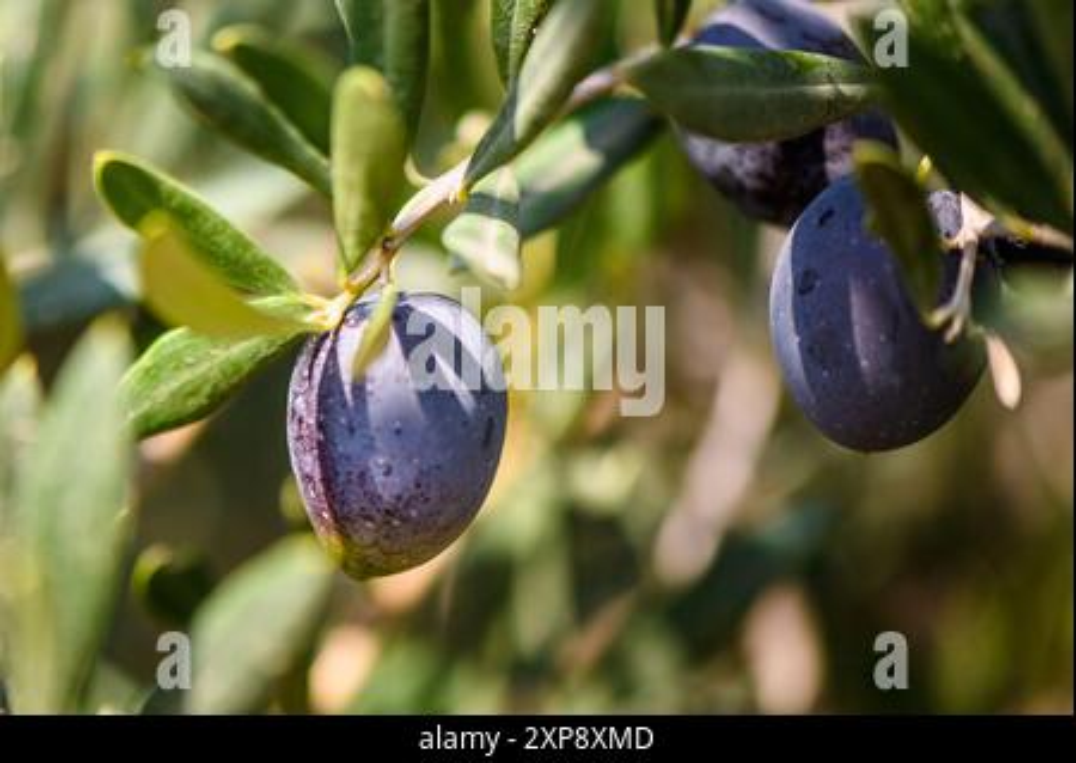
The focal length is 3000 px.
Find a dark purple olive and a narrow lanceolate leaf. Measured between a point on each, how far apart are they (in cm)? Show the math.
Dark purple olive: at (398, 434), depth ≈ 25.0 cm
Narrow lanceolate leaf: at (752, 92), depth ≈ 25.0 cm
Offset across the image ≈ 4.1 cm
Depth offset = 25.0 - 25.0 = 0.0 cm
Straight-line distance = √(offset across the image² + depth offset²) = √(4.1² + 0.0²) = 4.1 cm
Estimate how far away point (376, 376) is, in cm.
25.1
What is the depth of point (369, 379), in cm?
25.1
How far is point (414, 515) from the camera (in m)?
0.251
